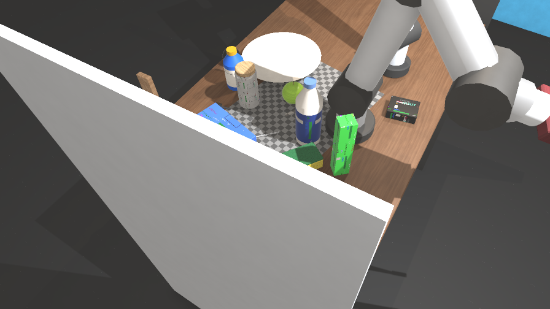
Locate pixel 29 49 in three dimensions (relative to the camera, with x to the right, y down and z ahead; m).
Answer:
(-0.354, -0.151, 0.540)

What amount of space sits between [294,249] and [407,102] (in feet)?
2.346

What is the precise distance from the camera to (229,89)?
1190 mm

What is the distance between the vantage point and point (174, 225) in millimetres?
821

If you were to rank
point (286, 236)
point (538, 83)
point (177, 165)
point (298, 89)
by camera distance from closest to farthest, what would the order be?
1. point (286, 236)
2. point (177, 165)
3. point (298, 89)
4. point (538, 83)

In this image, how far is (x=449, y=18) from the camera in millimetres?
632

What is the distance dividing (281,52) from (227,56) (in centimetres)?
24.9

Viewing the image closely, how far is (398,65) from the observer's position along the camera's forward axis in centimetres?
116.9

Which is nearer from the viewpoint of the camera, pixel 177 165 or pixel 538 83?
pixel 177 165

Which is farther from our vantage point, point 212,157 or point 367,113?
point 367,113

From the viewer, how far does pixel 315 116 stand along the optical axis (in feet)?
3.085

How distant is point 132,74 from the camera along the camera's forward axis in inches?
104.57

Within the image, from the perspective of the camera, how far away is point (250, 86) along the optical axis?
1.056 m

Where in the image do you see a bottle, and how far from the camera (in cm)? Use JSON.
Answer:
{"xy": [230, 65], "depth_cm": 110.9}

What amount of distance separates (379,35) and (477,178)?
155.0 centimetres

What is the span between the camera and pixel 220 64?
4.158 ft

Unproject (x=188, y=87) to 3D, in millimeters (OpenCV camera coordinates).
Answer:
(-590, -457, 2545)

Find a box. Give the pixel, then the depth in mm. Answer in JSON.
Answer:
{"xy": [343, 143], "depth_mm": 868}

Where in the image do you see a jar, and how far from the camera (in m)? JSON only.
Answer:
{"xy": [247, 84], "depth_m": 1.048}

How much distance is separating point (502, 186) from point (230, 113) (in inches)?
62.66
